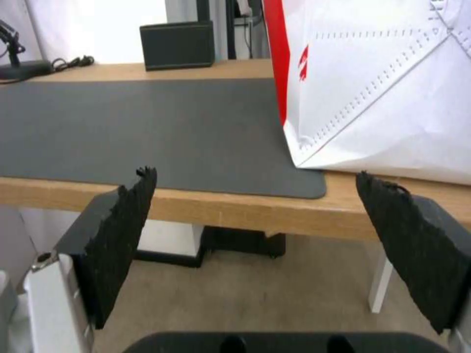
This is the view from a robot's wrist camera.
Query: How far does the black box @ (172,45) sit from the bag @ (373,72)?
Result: 63.4 centimeters
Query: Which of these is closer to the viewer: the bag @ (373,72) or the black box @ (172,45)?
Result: the bag
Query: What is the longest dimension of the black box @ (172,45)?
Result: 21.2 centimeters
